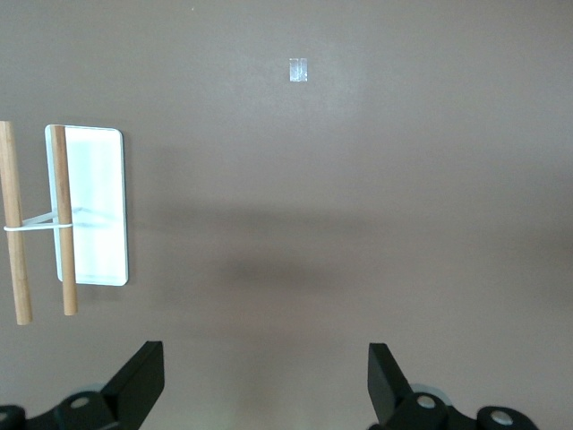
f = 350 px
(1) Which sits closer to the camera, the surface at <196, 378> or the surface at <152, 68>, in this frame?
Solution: the surface at <152, 68>
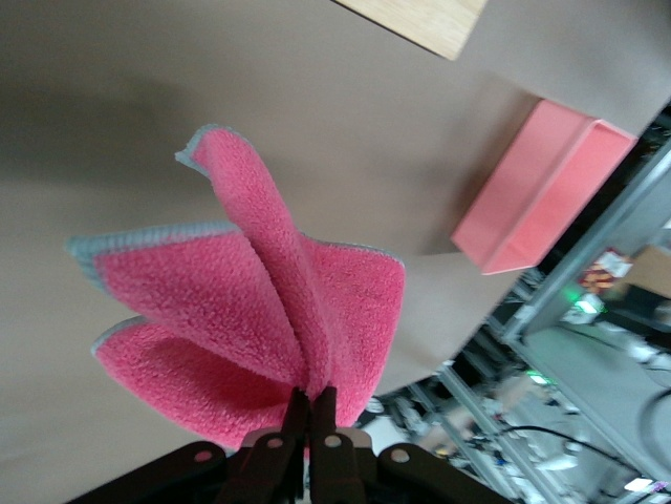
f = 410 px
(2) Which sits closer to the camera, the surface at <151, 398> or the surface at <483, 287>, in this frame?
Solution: the surface at <151, 398>
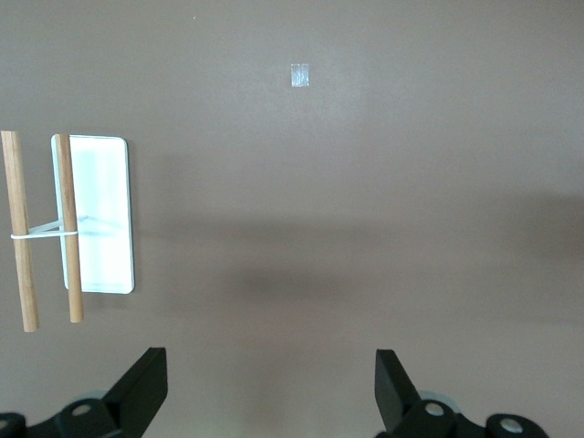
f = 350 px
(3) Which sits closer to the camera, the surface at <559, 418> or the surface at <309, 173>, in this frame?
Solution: the surface at <309, 173>
